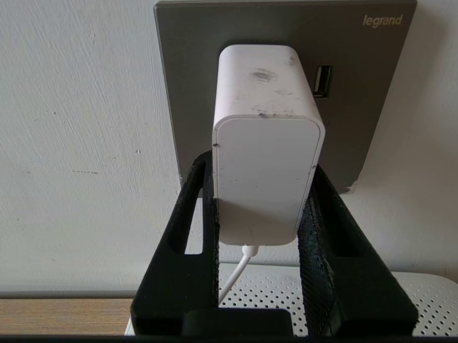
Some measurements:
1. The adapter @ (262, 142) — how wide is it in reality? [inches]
Probably around 1.2 in.
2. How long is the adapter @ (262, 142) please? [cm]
I'd say 7.4 cm.
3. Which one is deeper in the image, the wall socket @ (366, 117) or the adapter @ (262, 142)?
The farther one is the wall socket.
